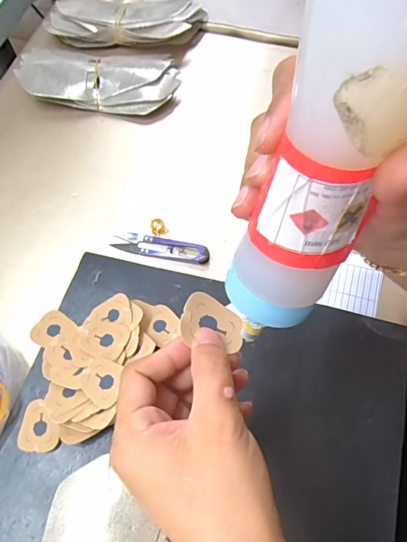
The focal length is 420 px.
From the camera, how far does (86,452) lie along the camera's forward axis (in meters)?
0.33

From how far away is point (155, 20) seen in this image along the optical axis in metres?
0.53

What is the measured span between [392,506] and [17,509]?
27.7cm

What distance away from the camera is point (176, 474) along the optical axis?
181 millimetres

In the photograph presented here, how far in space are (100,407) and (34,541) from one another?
0.337 ft

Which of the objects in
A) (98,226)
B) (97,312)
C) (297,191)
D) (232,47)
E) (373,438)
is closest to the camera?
(297,191)

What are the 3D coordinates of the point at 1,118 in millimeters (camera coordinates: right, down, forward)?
(-243, -185, 505)

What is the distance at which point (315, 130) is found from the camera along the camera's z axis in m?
0.13

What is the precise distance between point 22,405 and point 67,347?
0.06 meters

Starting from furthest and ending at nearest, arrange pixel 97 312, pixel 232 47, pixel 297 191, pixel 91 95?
1. pixel 232 47
2. pixel 91 95
3. pixel 97 312
4. pixel 297 191

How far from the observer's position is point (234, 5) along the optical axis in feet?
1.88

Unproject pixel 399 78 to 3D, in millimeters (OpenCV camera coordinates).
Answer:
(49, -48, 104)

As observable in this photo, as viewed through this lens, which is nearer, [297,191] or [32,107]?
[297,191]

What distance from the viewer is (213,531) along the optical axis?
170 millimetres

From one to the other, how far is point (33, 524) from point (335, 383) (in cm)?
25.3

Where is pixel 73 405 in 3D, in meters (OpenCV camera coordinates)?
(-0.100, 0.103, 0.322)

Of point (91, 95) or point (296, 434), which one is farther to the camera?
point (91, 95)

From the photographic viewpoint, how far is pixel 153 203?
446mm

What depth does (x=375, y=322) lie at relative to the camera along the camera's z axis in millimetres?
365

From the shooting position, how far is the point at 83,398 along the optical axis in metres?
0.32

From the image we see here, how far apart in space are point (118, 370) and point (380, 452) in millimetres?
213

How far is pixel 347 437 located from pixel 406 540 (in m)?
0.10

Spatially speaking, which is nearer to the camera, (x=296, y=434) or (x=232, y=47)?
(x=296, y=434)
